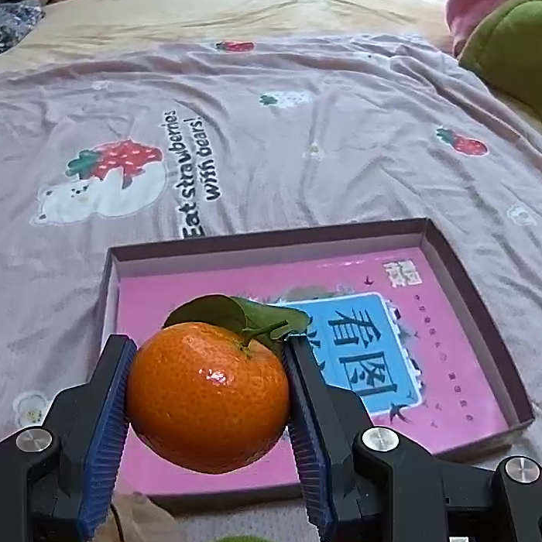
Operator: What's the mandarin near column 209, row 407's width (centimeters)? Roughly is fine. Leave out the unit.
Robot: 4
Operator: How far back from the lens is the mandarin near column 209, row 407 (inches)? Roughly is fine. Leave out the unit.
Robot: 4
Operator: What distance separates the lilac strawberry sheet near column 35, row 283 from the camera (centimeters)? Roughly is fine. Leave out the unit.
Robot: 42
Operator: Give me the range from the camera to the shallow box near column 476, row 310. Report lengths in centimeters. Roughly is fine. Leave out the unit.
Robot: 34
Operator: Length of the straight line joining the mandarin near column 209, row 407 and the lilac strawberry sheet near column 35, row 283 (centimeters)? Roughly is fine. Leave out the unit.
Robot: 37
